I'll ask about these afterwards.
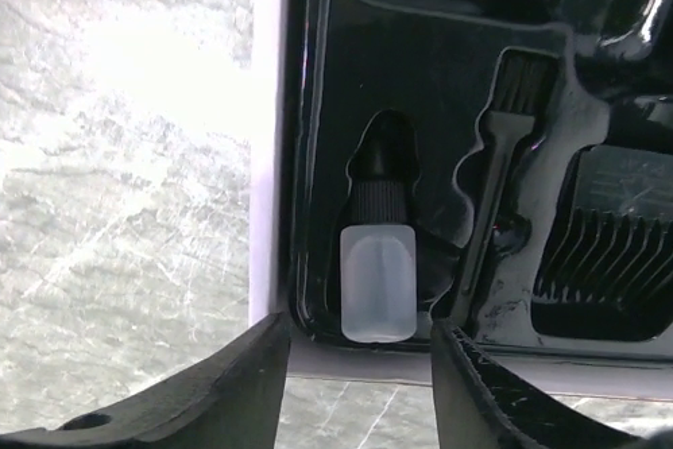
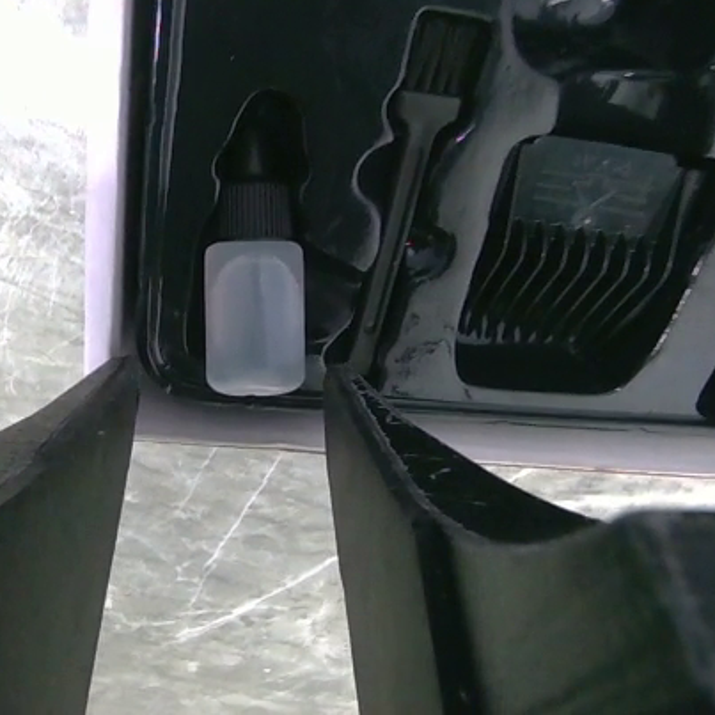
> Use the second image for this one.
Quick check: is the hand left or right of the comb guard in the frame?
left
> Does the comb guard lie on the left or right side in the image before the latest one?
right
